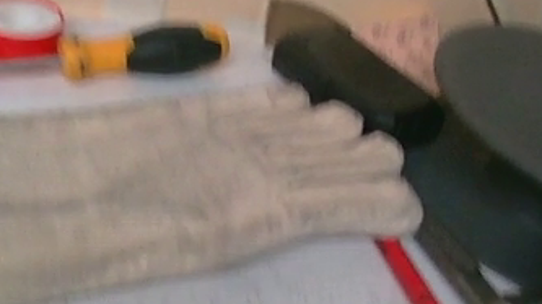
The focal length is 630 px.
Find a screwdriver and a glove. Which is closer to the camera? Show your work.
Screwdriver: at (173, 49), depth ≈ 39.7 cm
Glove: at (28, 212), depth ≈ 28.6 cm
Compare the depths: 28.6 < 39.7
Closer to the camera: glove
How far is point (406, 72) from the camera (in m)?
0.463
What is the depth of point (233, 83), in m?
0.425
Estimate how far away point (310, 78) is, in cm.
41.2
